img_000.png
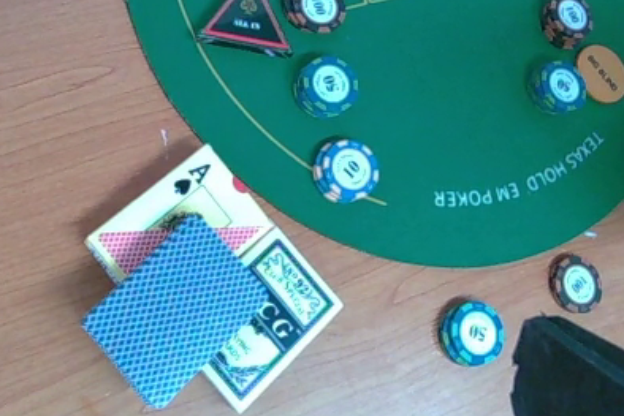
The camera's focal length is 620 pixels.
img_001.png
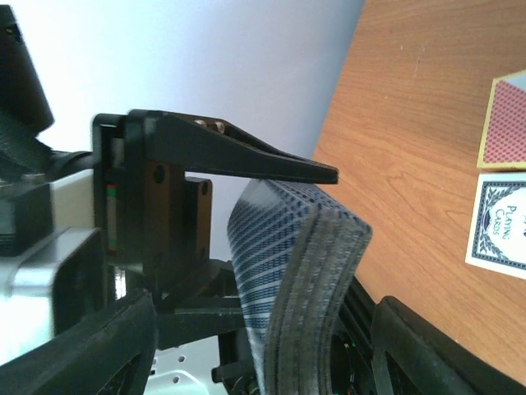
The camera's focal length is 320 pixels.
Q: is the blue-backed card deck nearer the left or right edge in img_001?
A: right
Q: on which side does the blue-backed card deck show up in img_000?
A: left
